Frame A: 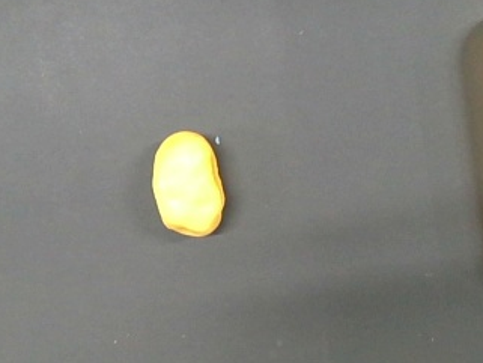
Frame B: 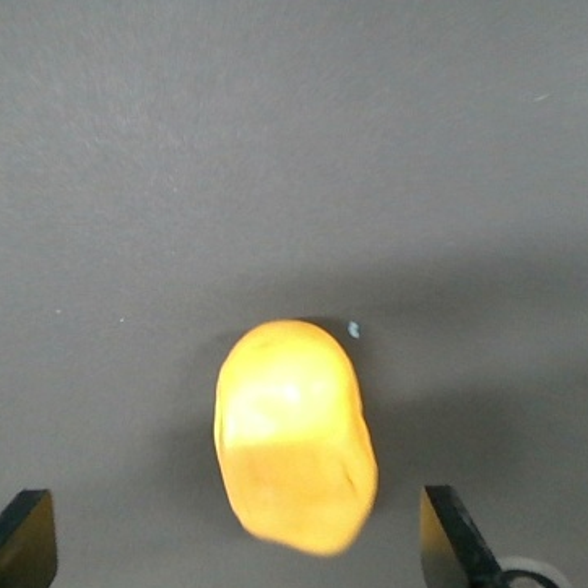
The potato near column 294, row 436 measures 55 mm across.
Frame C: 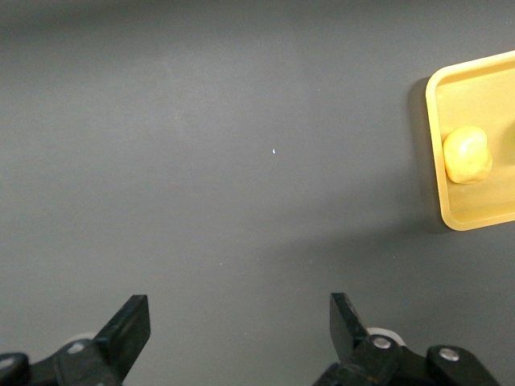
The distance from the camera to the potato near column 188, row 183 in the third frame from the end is 493 mm.
